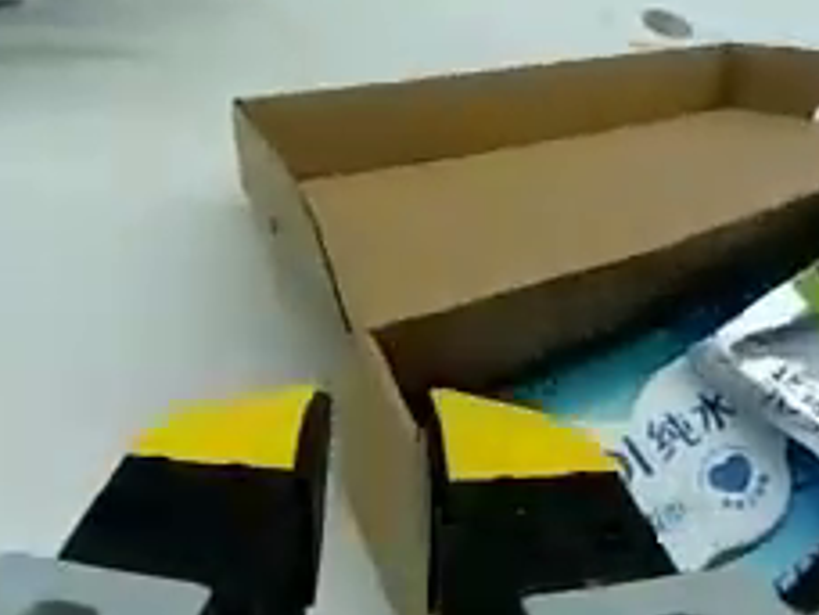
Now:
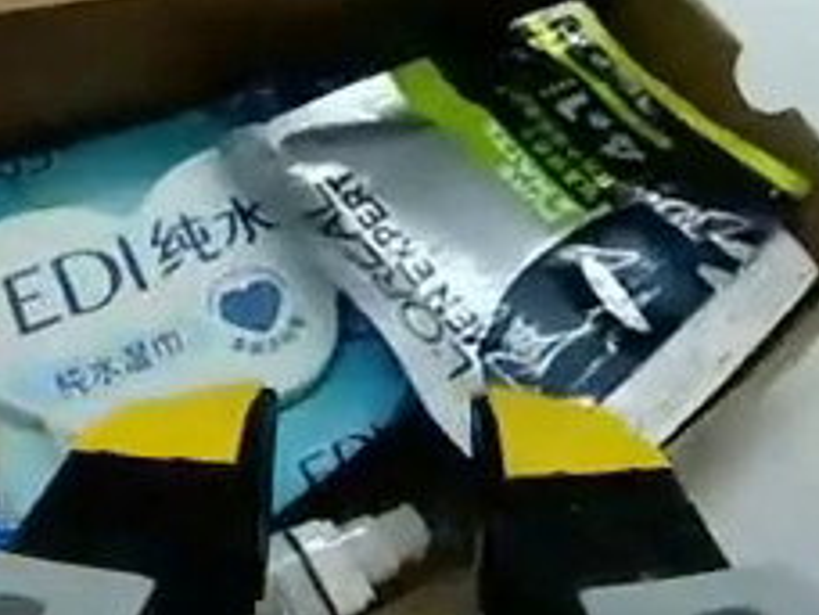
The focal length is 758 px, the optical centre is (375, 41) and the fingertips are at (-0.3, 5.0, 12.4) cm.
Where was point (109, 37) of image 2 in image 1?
[598, 284]
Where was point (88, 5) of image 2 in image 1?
[603, 268]
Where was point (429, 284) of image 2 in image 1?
out of view
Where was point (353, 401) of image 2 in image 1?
[804, 530]
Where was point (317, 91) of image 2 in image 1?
[745, 303]
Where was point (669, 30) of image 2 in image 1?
out of view
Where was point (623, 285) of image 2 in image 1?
out of view
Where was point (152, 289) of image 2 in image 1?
[657, 472]
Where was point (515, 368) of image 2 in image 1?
out of view
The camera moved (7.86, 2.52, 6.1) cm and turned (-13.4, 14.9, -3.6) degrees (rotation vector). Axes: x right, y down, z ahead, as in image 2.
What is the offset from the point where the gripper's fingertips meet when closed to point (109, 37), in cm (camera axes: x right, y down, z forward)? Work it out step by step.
In image 1: (598, 284)
Lens distortion: too large to triangulate
Depth by eye ≈ 18.3 cm
Right of the camera ≈ -6.7 cm
Down from the camera ≈ -0.1 cm
From the fingertips = (right, down, depth) − fingertips = (-6.7, -0.1, 18.3) − (-0.3, 5.0, 12.4) = (-6.4, -5.1, 5.9) cm
Between the fingers? no
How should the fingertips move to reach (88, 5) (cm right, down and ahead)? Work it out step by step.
In image 1: (603, 268)
Lens distortion: too large to triangulate
Depth by eye ≈ 17.4 cm
Right of the camera ≈ -7.0 cm
Down from the camera ≈ -0.9 cm
From the fingertips = (right, down, depth) − fingertips = (-7.0, -0.9, 17.4) − (-0.3, 5.0, 12.4) = (-6.7, -5.9, 5.0) cm
Between the fingers? no
